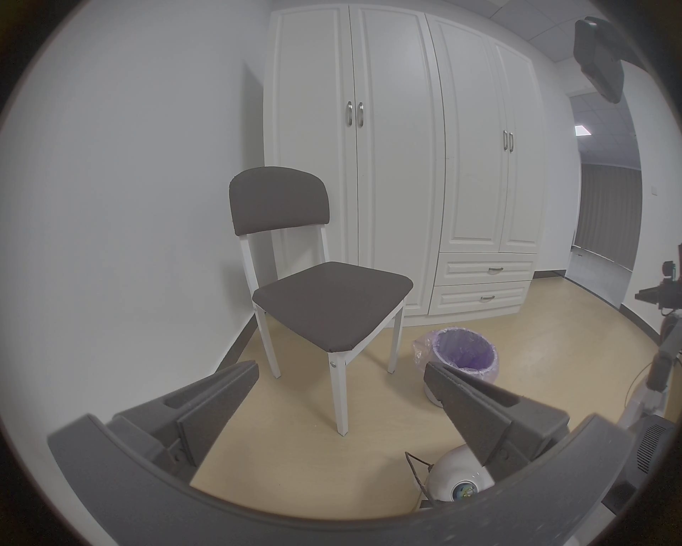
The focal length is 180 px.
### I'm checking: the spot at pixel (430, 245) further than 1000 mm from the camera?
no

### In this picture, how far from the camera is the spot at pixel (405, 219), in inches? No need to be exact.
31 in or so.

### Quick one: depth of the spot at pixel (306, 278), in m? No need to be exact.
That's 0.60 m.

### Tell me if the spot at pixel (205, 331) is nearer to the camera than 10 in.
no

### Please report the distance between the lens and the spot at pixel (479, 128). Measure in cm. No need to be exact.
60 cm or so.

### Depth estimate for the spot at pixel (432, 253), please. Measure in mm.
About 837 mm from the camera.

